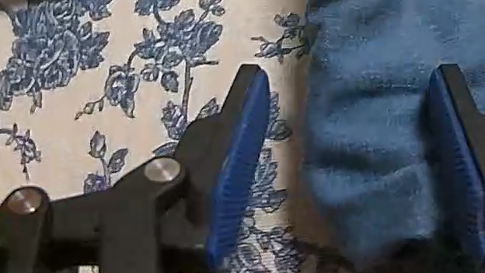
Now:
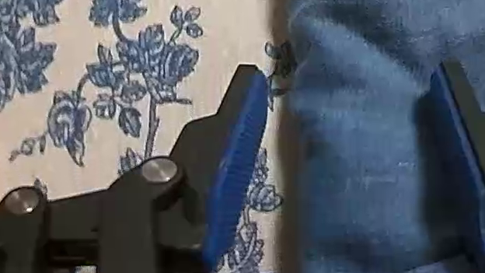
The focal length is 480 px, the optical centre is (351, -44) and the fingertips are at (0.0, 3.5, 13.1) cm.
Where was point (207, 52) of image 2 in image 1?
[229, 25]
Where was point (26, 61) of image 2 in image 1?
[86, 46]
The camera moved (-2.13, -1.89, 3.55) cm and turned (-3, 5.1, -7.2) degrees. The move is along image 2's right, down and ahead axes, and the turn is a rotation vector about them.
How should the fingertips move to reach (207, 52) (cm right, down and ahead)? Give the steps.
Match in image 1: (229, 25)
Lens distortion: small
With the camera's turn undone = (229, 25) rotated by (3, -5.1, 7.2) degrees = (177, -18)
Parallax in y = -18 - 52 = -70 px
Pixels from centre = -18 - (-44) = 26 px
Depth = (focal length * move down - pixels from centre * move ahead) / parallax = (480 * (-1.89) - 26 * 3.55) / (-70) = (-907.2 - 92.3) / (-70) = -999.5 / (-70) = 14.3 cm
Right of the camera: about -4.5 cm
Down from the camera: about 3.0 cm
Offset = (right, down, depth) - fingertips = (-4.5, 3.0, 14.3) - (0.0, 3.5, 13.1) = (-4.5, -0.5, 1.2) cm
Would the fingertips close on that exact spot? maybe
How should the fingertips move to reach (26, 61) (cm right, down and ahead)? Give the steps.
Match in image 1: (86, 46)
Lens distortion: too large to triangulate
Estimated depth: about 11.7 cm
Right of the camera: about -9.7 cm
Down from the camera: about 3.1 cm
Offset = (right, down, depth) - fingertips = (-9.7, 3.1, 11.7) - (0.0, 3.5, 13.1) = (-9.7, -0.4, -1.4) cm
Would the fingertips close on that exact spot? no
